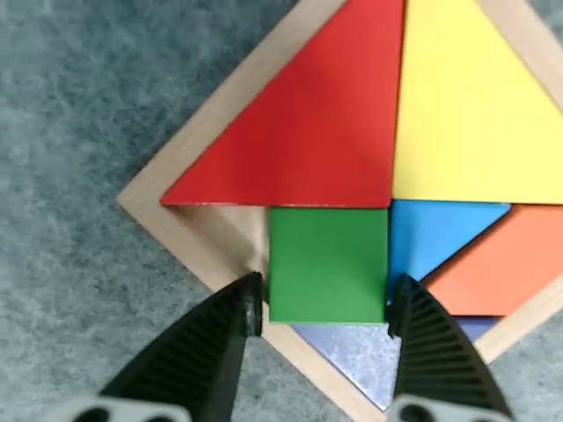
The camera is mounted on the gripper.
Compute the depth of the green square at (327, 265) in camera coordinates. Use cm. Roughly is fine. 12 centimeters.
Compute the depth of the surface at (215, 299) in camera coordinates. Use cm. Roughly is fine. 11 centimeters.
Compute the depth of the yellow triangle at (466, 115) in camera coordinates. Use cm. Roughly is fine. 11 centimeters.
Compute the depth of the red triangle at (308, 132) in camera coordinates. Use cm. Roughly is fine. 11 centimeters.
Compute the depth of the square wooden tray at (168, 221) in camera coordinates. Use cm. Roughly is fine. 12 centimeters.
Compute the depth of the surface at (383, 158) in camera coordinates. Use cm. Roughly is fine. 11 centimeters.
